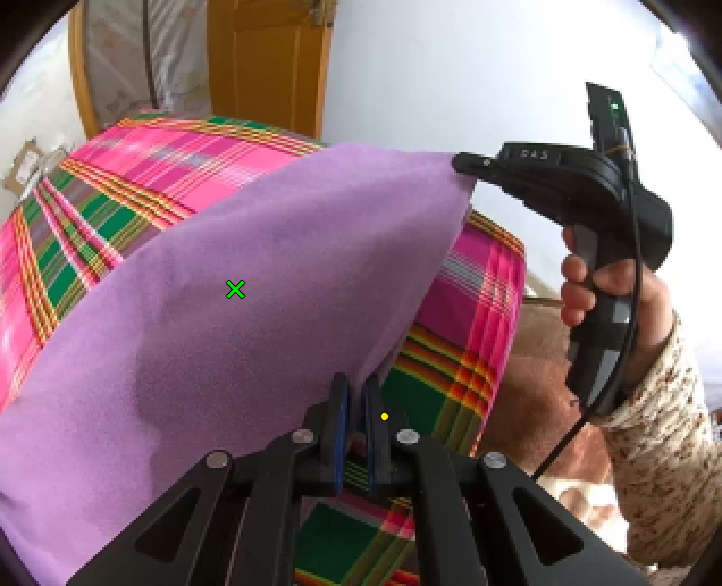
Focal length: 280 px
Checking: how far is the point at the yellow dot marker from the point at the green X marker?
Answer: ~10.0 cm
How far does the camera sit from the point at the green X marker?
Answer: Its depth is about 13.6 cm.
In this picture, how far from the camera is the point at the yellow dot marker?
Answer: The camera is 8.8 cm from the point at the yellow dot marker.
